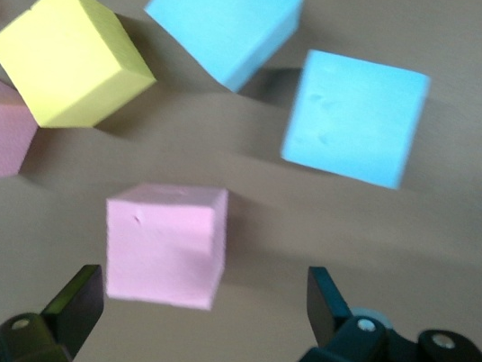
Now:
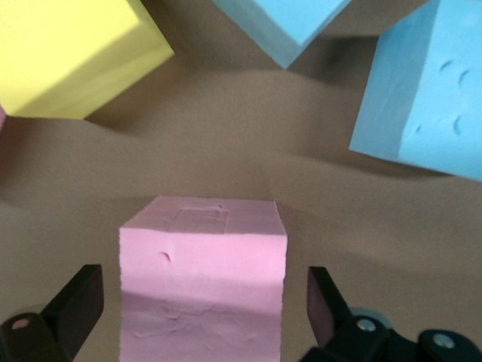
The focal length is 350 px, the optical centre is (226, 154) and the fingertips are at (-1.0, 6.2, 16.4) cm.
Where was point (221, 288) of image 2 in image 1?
[171, 241]
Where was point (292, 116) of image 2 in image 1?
[240, 127]
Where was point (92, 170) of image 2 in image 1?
[98, 164]
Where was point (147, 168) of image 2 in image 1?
[136, 163]
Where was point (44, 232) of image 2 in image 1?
[64, 207]
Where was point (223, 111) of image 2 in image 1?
[191, 122]
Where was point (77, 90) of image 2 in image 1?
[85, 110]
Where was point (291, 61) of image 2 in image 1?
[237, 88]
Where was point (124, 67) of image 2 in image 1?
[117, 94]
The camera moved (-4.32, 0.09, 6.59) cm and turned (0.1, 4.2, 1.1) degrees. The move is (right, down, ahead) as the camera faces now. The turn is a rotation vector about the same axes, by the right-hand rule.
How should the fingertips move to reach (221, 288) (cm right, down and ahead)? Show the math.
Same point in image 1: (171, 241)
Lens distortion: small
Without the rotation = (171, 241) rotated by (-0.1, -4.2, -1.1) degrees = (146, 244)
Parallax in x = 146 - 221 = -75 px
Pixels from centre = 146 - 226 = -80 px
Depth = (focal length · move right - pixels from centre · move ahead) / parallax = (350 · (-4.32) - (-80) · 6.59) / (-75) = (-1512 - (-527.2)) / (-75) = -984.8 / (-75) = 13.1 cm
Right of the camera = (x - centre x) · depth / focal length = (221 - 226) · 13.1 / 350 = -0.2 cm
Down from the camera = (y - centre y) · depth / focal length = (288 - 154) · 13.1 / 350 = 5.0 cm
Offset = (right, down, depth) - fingertips = (-0.2, 5.0, 13.1) - (-1.0, 6.2, 16.4) = (0.8, -1.2, -3.3) cm
Between the fingers? maybe
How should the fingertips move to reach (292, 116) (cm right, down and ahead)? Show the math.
Same point in image 1: (240, 127)
Lens distortion: small
Without the rotation = (240, 127) rotated by (-0.1, -4.2, -1.1) degrees = (214, 128)
Parallax in x = 214 - 292 = -78 px
Pixels from centre = 214 - 226 = -12 px
Depth = (focal length · move right - pixels from centre · move ahead) / parallax = (350 · (-4.32) - (-12) · 6.59) / (-78) = (-1512 - (-79.08)) / (-78) = -1432.92 / (-78) = 18.4 cm
Right of the camera = (x - centre x) · depth / focal length = (292 - 226) · 18.4 / 350 = 3.5 cm
Down from the camera = (y - centre y) · depth / focal length = (116 - 154) · 18.4 / 350 = -2.0 cm
Offset = (right, down, depth) - fingertips = (3.5, -2.0, 18.4) - (-1.0, 6.2, 16.4) = (4.5, -8.2, 2.0) cm
Between the fingers? no
